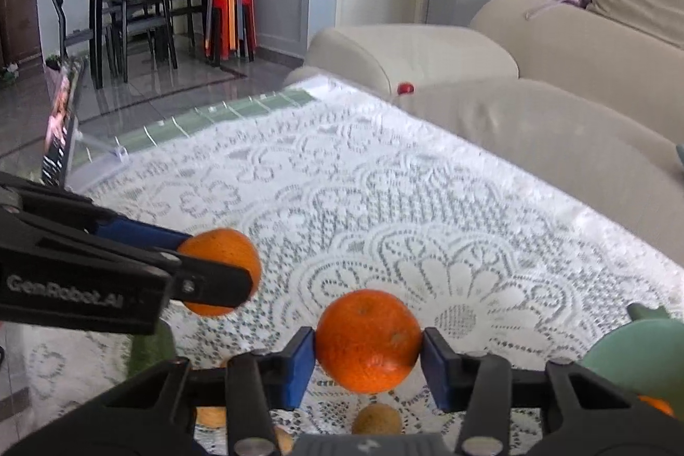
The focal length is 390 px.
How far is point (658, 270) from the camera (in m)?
0.35
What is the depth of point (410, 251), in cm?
34.5
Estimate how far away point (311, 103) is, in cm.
62.8
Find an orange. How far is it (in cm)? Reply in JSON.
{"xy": [367, 337], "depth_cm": 13.1}
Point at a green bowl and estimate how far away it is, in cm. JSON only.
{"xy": [656, 356], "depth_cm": 18.4}
